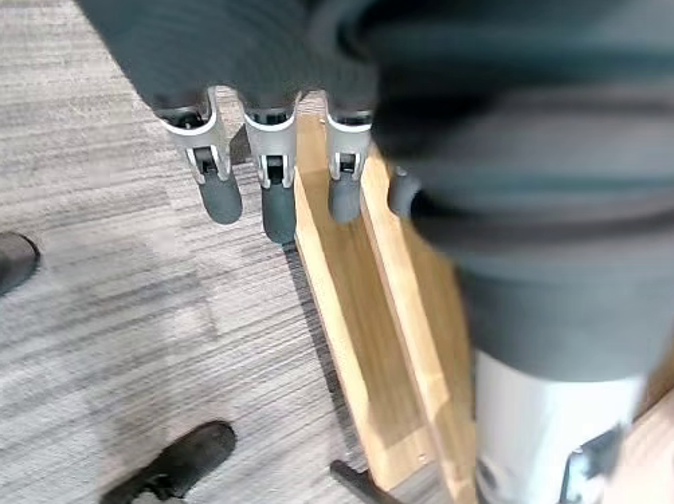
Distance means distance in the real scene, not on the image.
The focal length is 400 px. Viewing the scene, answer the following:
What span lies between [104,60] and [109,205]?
0.183 m

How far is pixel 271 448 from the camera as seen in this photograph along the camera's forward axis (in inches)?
22.65

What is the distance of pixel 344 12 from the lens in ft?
0.180

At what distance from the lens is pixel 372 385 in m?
0.557

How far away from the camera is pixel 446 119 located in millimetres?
54

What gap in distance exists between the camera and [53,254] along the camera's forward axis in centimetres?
46.5

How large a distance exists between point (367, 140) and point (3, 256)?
0.461 metres

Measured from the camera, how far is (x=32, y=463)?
431 mm

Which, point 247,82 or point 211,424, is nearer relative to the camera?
point 247,82

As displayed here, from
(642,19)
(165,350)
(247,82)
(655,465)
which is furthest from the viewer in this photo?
(165,350)

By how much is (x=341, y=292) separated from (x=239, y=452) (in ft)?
0.892

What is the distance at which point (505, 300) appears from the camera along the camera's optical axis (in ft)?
0.181

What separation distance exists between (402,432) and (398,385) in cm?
6.9

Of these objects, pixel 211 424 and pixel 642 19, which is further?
pixel 211 424

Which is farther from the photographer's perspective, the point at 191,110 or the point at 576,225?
the point at 191,110

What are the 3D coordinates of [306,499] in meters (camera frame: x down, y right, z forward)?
(0.383, -0.047, 0.595)

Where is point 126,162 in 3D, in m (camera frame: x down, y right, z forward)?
(-0.114, -0.270, 0.517)

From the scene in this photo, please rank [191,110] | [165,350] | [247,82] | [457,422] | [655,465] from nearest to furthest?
[247,82] → [191,110] → [655,465] → [457,422] → [165,350]

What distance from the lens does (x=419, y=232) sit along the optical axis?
6.7cm

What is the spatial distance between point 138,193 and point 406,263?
14.13 inches

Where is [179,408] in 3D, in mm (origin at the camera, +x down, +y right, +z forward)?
(209, -211, 516)

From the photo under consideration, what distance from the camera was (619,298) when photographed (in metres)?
0.049

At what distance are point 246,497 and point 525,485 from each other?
0.602m
